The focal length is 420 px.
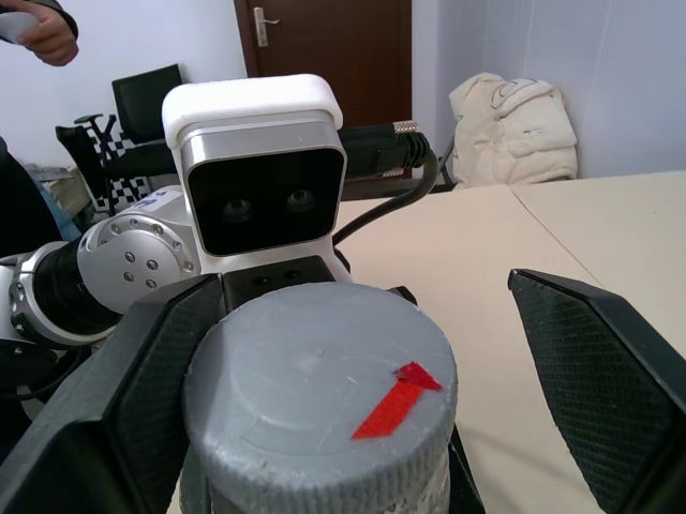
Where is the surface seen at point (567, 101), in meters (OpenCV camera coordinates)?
(0.574, -0.367, 1.031)

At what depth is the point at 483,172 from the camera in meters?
1.089

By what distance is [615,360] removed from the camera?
65mm

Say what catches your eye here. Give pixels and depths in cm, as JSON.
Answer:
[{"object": "grey lid", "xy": [323, 395], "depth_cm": 6.9}]

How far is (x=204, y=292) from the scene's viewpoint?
82 millimetres

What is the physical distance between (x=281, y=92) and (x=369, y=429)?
0.088 m

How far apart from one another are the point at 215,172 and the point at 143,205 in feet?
0.444

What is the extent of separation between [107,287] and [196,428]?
0.180 meters

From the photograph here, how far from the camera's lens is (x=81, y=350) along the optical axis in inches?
10.83

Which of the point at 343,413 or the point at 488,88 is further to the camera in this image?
the point at 488,88

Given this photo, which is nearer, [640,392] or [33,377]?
[640,392]

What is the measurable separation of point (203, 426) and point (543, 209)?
0.579 m

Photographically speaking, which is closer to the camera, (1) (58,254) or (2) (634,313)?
(2) (634,313)

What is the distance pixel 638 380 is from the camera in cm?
6.1

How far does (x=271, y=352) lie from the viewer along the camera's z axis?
78mm

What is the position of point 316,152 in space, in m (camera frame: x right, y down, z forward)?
(-0.005, -0.026, 0.111)

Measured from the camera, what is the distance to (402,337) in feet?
0.260

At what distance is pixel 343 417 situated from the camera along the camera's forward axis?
6.5 cm
